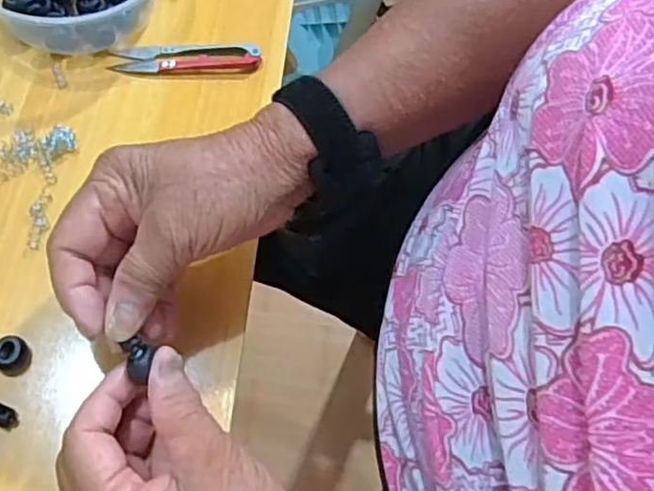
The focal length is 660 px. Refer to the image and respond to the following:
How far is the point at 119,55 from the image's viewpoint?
42.3cm

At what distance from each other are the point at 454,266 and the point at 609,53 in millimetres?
105

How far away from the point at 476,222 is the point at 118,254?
0.545ft

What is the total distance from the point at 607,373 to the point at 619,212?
0.044 meters

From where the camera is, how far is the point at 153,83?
422 millimetres

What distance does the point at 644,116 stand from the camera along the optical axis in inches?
7.71

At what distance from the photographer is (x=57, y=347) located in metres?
0.345

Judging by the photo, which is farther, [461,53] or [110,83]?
[110,83]

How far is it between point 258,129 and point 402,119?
0.223 feet

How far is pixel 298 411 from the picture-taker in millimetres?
857

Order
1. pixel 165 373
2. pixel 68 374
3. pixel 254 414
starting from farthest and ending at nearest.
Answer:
pixel 254 414
pixel 68 374
pixel 165 373

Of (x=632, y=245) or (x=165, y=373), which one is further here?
(x=165, y=373)

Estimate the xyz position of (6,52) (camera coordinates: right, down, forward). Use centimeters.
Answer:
(-21.6, -13.0, 41.1)

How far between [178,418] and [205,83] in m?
0.232

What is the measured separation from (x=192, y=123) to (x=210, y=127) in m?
0.012

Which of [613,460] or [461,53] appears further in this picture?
[461,53]

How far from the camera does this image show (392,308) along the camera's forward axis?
1.131 feet

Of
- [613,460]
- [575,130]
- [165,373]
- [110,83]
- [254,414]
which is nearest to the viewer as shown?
[613,460]

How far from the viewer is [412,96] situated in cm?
30.9

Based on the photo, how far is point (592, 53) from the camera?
0.717 feet

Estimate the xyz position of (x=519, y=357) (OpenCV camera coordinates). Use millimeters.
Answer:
(63, 37, 241)

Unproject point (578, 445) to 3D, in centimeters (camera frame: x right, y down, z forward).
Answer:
(7.1, 5.6, 21.1)

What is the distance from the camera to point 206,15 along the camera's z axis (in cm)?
45.7
